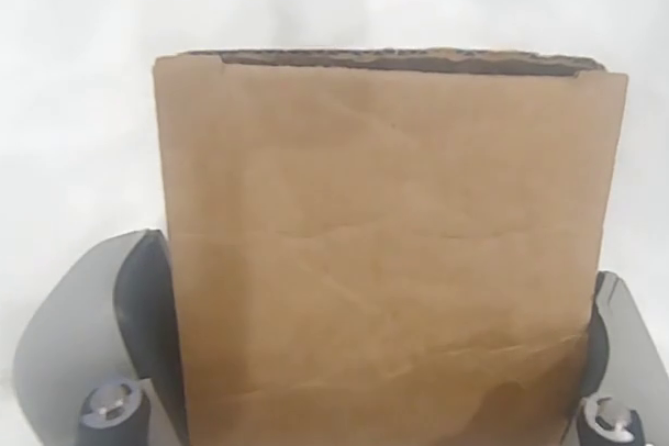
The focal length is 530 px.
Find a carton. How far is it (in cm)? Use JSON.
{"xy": [380, 266], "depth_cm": 9.3}
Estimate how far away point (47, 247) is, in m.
0.208
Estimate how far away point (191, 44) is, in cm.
22.9
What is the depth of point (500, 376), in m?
0.104
